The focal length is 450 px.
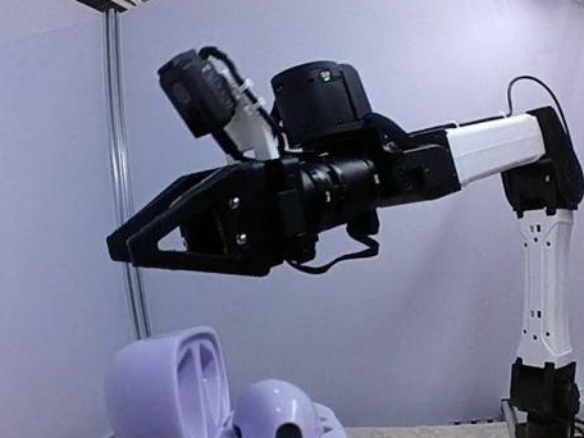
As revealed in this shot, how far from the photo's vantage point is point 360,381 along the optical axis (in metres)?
0.805

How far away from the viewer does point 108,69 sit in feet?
3.128

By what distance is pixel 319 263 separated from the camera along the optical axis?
2.723 feet

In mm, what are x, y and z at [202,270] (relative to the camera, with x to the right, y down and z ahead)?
(-53, 30, 264)

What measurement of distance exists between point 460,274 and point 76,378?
2.392ft

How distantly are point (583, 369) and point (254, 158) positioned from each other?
2.399ft

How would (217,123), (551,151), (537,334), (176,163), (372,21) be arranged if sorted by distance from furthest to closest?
(176,163), (372,21), (537,334), (551,151), (217,123)

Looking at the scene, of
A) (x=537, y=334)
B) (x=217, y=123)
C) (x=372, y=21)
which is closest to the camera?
(x=217, y=123)

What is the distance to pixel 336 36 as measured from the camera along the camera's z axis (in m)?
0.807

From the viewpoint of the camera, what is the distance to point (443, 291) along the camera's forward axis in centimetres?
75.6

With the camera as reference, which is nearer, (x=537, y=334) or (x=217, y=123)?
(x=217, y=123)

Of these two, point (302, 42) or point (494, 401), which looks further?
point (302, 42)

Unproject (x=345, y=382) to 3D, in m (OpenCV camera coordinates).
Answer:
(0.102, 0.307, 0.815)

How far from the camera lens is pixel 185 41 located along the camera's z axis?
2.993 ft

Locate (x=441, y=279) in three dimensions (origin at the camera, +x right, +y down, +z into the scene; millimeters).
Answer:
(261, 103, 758)

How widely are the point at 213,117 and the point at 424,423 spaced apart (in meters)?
0.725

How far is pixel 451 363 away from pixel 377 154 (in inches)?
21.96

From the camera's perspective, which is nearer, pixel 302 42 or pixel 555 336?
pixel 555 336

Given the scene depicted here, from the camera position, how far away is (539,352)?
47.9 cm

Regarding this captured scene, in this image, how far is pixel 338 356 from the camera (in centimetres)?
81.8

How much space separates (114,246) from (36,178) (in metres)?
0.609

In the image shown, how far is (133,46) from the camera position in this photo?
0.957 m

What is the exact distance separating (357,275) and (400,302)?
91mm
